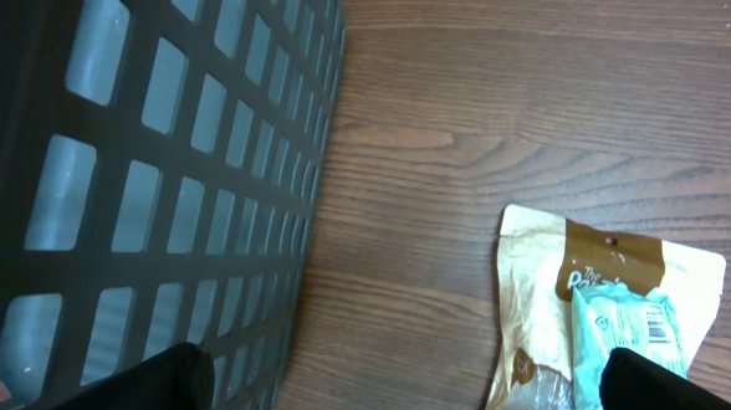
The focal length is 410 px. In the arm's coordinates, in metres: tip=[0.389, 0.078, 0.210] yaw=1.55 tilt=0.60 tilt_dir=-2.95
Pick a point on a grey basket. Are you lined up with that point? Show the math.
Grey basket: at (169, 95)
Going straight down, the gripper lands at: (437, 304)
Offset right in the image: about -0.070 m
Offset up in the image: about 0.074 m
Image right, in the arm's axes = (cos(yaw), sin(yaw)) = (cos(1.55), sin(1.55)) = (0.021, 1.000)
Image up, in the arm's axes = (-sin(yaw), cos(yaw)) = (-1.000, 0.021)
Move = offset right * image right + offset up * image up = -0.070 * (0.021, 1.000) + 0.074 * (-1.000, 0.021) = (-0.075, -0.068) m
New position = tip + move = (0.389, 0.078) + (-0.075, -0.068) = (0.314, 0.010) m
Distance to move = sqrt((-0.075)^2 + (-0.068)^2) = 0.101 m
Lined up (within 0.02 m)? 0.101 >= 0.02, so no
